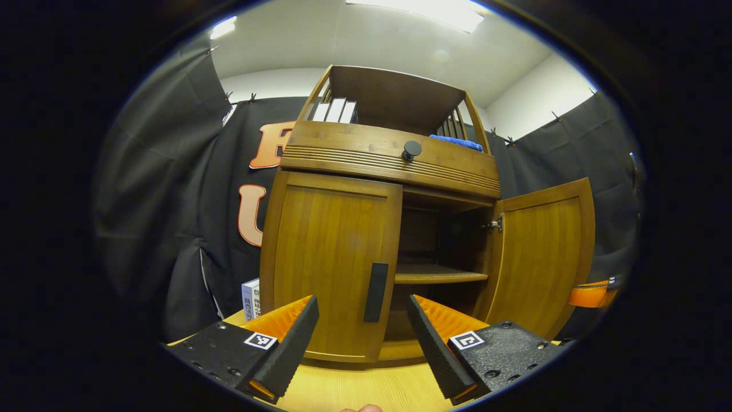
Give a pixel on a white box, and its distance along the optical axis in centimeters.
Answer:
(250, 297), 40.4 centimeters

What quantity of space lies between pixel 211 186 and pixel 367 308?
963mm

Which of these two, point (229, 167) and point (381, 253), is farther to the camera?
point (229, 167)

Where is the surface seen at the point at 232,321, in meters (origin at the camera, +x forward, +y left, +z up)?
(0.434, 0.510, -0.491)

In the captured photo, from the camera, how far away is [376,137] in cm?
40.3

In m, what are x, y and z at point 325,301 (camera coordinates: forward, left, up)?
(0.317, 0.078, -0.208)

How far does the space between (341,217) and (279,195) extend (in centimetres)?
13.7

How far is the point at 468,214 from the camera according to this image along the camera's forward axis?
51.9 cm

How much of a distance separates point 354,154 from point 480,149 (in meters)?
0.38

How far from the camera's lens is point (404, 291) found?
701 mm

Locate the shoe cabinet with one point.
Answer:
(389, 160)

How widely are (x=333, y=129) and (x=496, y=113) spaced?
2.09 meters

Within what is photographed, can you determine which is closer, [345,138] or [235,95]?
[345,138]

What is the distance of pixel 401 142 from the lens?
405 millimetres

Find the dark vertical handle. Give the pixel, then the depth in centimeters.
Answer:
(376, 292), 31.1 centimeters

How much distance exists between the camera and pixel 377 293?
0.31 m

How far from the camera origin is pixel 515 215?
0.31 m

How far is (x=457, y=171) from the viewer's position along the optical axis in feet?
1.30

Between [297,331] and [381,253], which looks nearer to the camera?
[297,331]

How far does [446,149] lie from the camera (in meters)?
0.41

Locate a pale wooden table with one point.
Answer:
(366,388)
